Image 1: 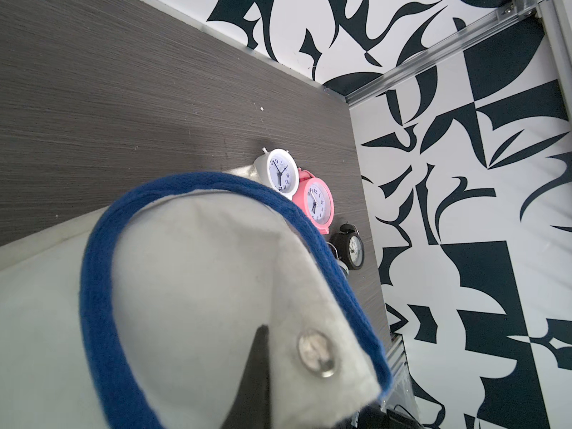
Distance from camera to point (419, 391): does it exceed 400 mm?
yep
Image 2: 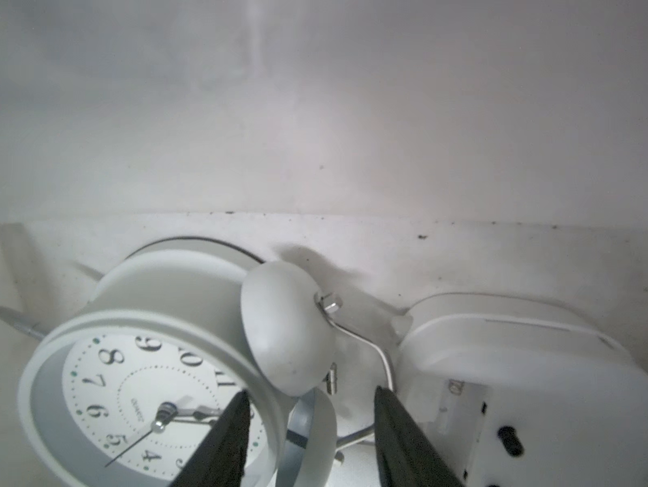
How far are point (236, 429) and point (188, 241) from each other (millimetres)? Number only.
79
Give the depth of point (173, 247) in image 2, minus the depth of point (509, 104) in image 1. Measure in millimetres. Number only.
-463
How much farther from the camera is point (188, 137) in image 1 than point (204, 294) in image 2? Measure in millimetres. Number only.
245
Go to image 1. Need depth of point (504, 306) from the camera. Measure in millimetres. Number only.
625
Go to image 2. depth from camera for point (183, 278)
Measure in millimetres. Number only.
116
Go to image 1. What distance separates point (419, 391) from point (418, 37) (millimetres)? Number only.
931
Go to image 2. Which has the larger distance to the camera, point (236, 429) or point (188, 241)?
point (188, 241)
